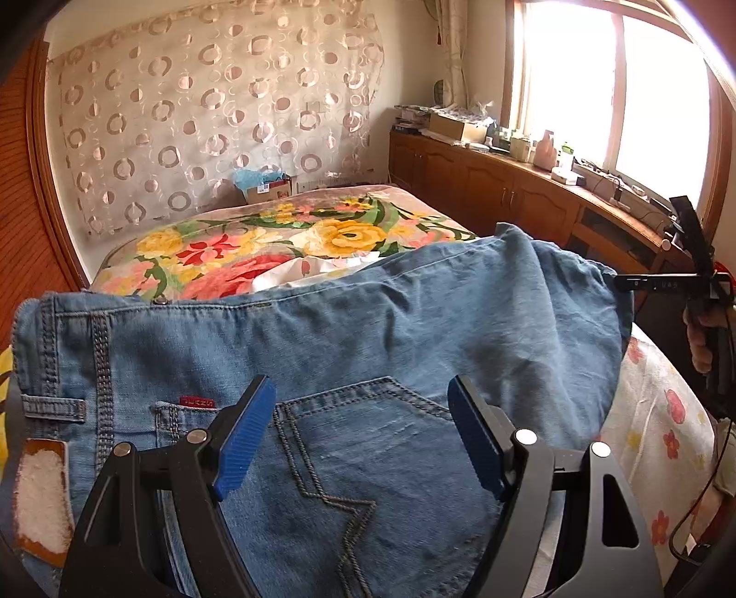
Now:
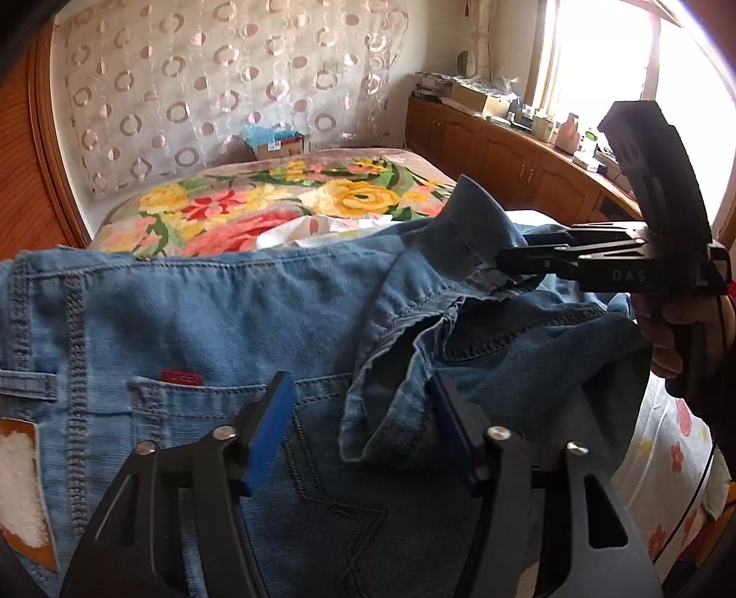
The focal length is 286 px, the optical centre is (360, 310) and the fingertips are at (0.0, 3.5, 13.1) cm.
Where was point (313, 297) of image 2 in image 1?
[306, 330]
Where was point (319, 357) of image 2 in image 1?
[313, 379]
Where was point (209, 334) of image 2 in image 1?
[219, 365]
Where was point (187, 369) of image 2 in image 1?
[202, 394]
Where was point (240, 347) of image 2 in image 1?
[246, 376]
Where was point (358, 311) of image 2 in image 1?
[345, 339]
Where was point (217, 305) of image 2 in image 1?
[224, 341]
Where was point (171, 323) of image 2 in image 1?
[187, 356]
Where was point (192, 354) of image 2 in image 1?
[205, 382]
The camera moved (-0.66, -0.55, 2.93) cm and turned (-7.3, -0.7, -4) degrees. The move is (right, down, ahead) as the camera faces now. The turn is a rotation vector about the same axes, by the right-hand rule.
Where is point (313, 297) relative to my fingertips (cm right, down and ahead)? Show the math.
Match in image 1: (306, 330)
Lens distortion: small
With the camera's turn undone = (306, 330) rotated by (7.3, 0.7, 4) degrees = (310, 290)
Disparity in y = 290 - 297 = -7 px, too small to triangulate
Depth ≈ 15.1 cm
Right of the camera = (x - centre x) · depth / focal length = (313 - 360) · 15.1 / 286 = -2.5 cm
Down from the camera = (y - centre y) · depth / focal length = (297 - 310) · 15.1 / 286 = -0.7 cm
Offset = (right, down, depth) - fingertips = (-2.5, -0.7, 15.1) - (0.0, 3.5, 13.1) = (-2.5, -4.2, 2.0) cm
Is that point where the fingertips would close? no
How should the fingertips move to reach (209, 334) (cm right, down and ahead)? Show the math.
Match in image 1: (219, 365)
Lens distortion: too large to triangulate
Depth ≈ 12.4 cm
Right of the camera ≈ -7.3 cm
Down from the camera ≈ 1.1 cm
Offset = (right, down, depth) - fingertips = (-7.3, 1.1, 12.4) - (0.0, 3.5, 13.1) = (-7.3, -2.4, -0.7) cm
Is that point where the fingertips would close? no
